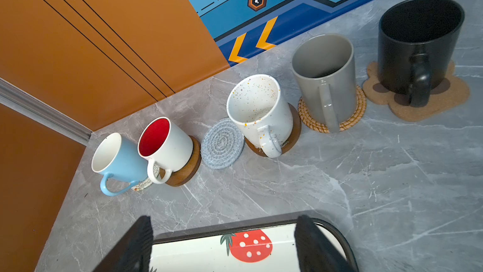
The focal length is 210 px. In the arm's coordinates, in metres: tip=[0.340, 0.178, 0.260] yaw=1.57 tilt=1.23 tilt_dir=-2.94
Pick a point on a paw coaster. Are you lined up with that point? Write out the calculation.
Paw coaster: at (447, 99)
Spot straight below the gripper: (325, 270)
Error right in the picture ~ 0.212 m
Error up in the picture ~ 0.167 m
Picture right, in the arm's axes = (cos(yaw), sin(yaw)) = (cos(1.57), sin(1.57)) = (0.001, 1.000)
Picture up, in the arm's axes = (-sin(yaw), cos(yaw)) = (-1.000, 0.001)
Move = error right * picture right + error up * picture up = 0.212 * (0.001, 1.000) + 0.167 * (-1.000, 0.001) = (-0.167, 0.212) m
Goal = tip + move = (0.340, 0.178) + (-0.167, 0.212) = (0.173, 0.390) m
Length of the move = sqrt((-0.167)**2 + 0.212**2) = 0.270 m
Lined up (within 0.02 m)? 0.270 >= 0.02, so no
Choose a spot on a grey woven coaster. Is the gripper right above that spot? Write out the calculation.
Grey woven coaster: at (223, 143)
Spot straight below the gripper: (325, 270)
Error right in the picture ~ -0.139 m
Error up in the picture ~ 0.207 m
Picture right, in the arm's axes = (cos(yaw), sin(yaw)) = (cos(1.57), sin(1.57)) = (0.001, 1.000)
Picture up, in the arm's axes = (-sin(yaw), cos(yaw)) = (-1.000, 0.001)
Move = error right * picture right + error up * picture up = -0.139 * (0.001, 1.000) + 0.207 * (-1.000, 0.001) = (-0.207, -0.139) m
Goal = tip + move = (0.340, 0.178) + (-0.207, -0.139) = (0.133, 0.039) m
Length of the move = sqrt((-0.207)**2 + (-0.139)**2) = 0.249 m
Lined up (within 0.02 m)? 0.249 >= 0.02, so no
